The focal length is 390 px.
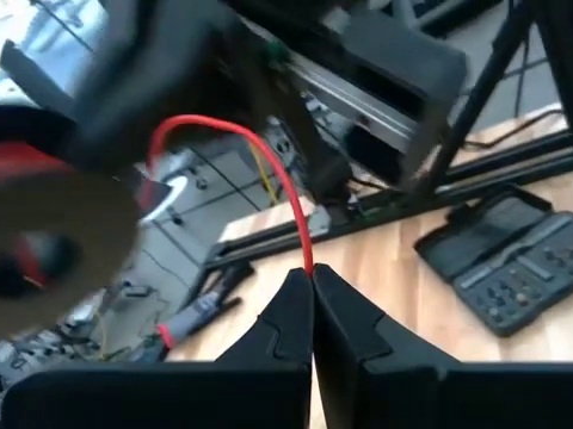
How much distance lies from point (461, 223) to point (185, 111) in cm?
50.9

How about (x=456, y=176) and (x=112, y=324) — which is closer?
(x=456, y=176)

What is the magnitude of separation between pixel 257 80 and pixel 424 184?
20.57 inches

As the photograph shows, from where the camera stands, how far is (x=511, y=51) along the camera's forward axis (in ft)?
1.461

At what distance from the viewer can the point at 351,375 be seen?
0.067 m

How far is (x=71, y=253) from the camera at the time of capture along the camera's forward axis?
11.4cm

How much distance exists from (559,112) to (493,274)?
33.0 cm

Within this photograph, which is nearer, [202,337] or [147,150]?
[147,150]

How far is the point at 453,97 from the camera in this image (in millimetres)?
95

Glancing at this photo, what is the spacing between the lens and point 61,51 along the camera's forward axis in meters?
3.679

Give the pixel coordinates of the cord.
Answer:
[281, 171]

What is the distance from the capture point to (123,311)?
300.8 centimetres

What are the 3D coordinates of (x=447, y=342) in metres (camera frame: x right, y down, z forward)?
(0.182, 0.146, 0.439)

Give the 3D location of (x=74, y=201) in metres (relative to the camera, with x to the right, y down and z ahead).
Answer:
(-0.061, -0.004, 0.109)

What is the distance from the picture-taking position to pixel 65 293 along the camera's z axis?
0.393 ft

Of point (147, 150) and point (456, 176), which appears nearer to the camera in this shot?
point (147, 150)

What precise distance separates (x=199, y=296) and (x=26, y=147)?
76.4cm

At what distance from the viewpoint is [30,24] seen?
3.519 m
